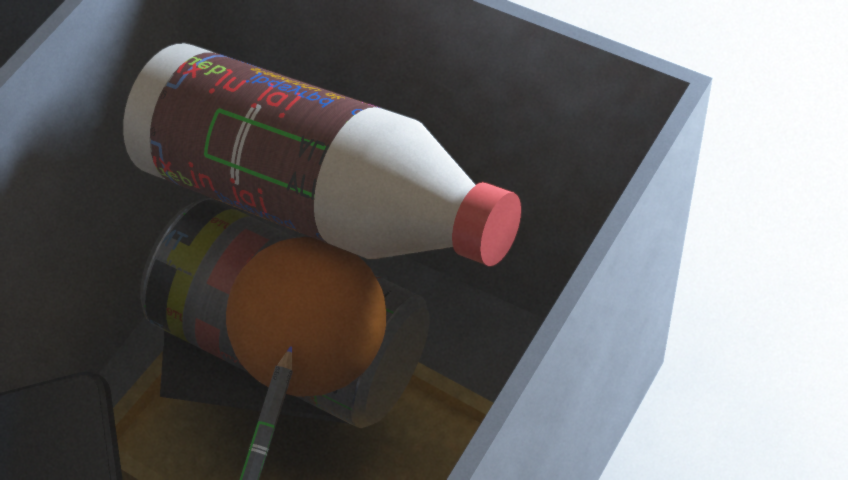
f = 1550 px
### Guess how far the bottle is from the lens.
0.610 m.

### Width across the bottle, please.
0.057 m.

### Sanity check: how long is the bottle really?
0.175 m.

